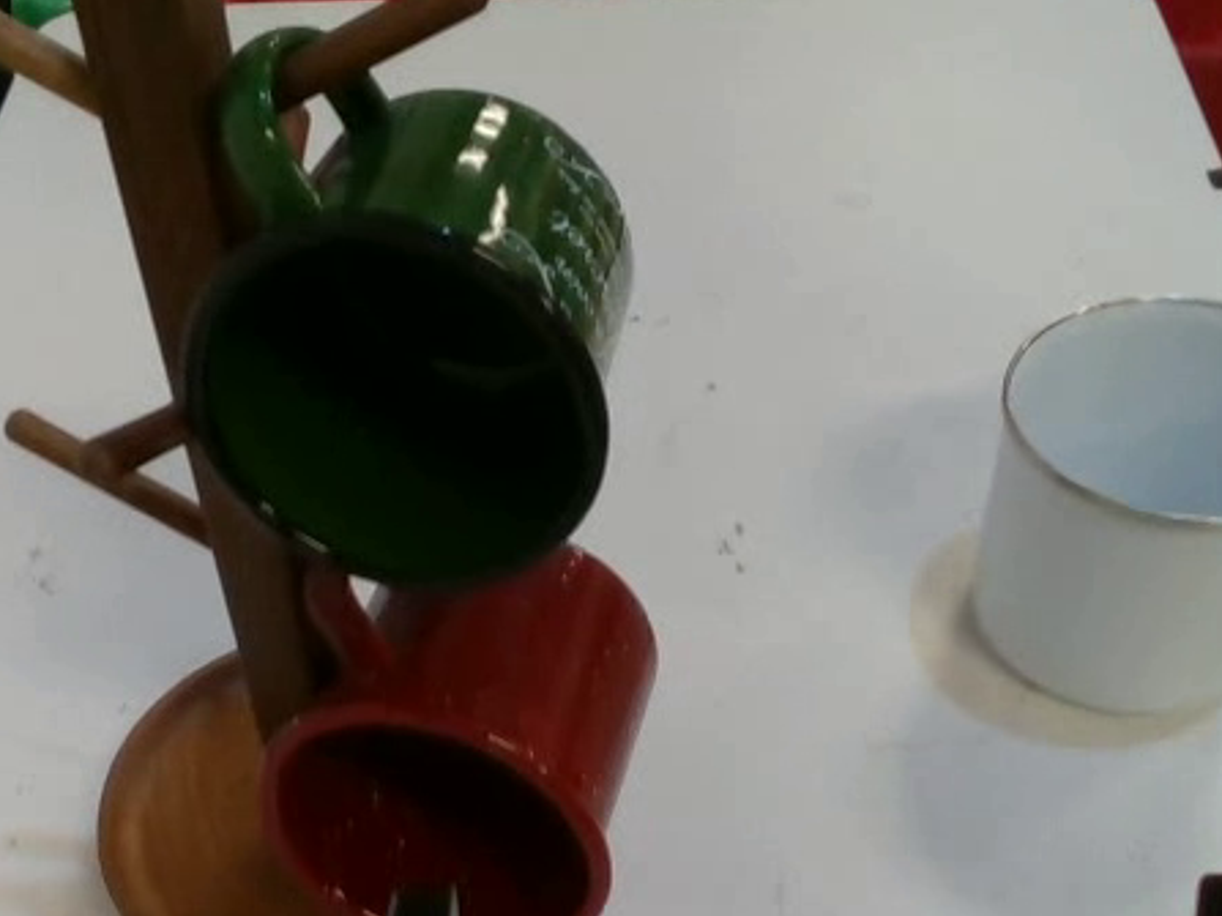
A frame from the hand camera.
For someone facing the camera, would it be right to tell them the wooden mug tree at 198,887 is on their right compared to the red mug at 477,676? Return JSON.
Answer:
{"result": "yes"}
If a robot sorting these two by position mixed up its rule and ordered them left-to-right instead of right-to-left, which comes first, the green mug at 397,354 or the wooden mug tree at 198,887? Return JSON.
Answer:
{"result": "the wooden mug tree"}
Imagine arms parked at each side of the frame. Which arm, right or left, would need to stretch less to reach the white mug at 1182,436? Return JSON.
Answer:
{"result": "right"}
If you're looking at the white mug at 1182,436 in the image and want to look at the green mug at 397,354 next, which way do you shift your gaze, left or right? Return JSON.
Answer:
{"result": "left"}
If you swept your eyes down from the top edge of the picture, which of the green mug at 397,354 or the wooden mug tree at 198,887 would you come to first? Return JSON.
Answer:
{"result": "the green mug"}
